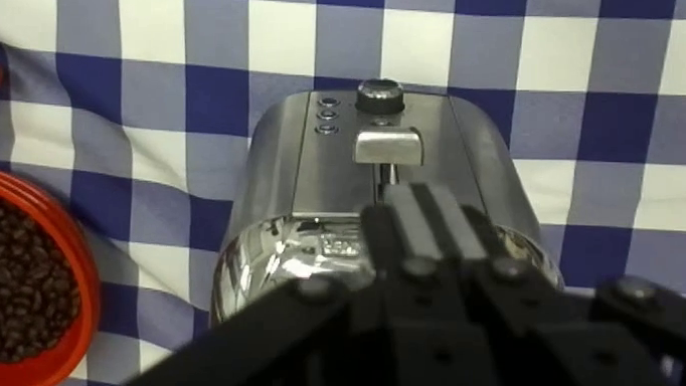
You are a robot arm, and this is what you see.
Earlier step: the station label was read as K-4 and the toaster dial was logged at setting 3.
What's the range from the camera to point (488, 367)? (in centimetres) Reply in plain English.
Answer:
That's 9.9 centimetres.
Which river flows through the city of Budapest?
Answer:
The Danube
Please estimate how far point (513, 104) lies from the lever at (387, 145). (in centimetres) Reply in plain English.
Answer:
roughly 16.6 centimetres
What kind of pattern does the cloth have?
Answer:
Blue and white checks
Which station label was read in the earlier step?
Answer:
The station label was read as K-4.
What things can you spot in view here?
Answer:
Toaster, container of coffee beans, checkered cloth, gripper
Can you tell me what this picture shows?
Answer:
A dark robot gripper is reaching over a silver toaster on a checkered cloth, with a container of coffee beans off to the left.
